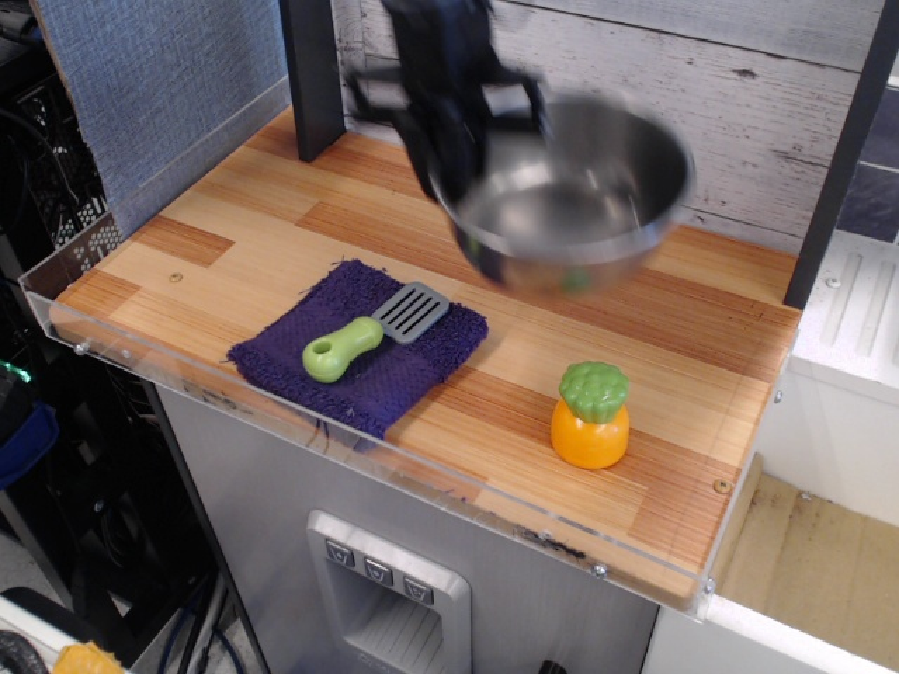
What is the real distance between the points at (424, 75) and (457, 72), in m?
0.015
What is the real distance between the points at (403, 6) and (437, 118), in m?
0.063
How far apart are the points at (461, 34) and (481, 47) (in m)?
0.022
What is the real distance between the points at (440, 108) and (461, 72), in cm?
2.9
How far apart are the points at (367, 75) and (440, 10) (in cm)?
6.3
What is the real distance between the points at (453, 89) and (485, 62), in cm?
2.8
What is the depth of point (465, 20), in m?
0.383
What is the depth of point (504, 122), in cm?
39.5
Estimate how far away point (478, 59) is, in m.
0.402
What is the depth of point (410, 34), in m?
0.377
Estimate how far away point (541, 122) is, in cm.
39.2
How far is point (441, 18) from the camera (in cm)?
36.6
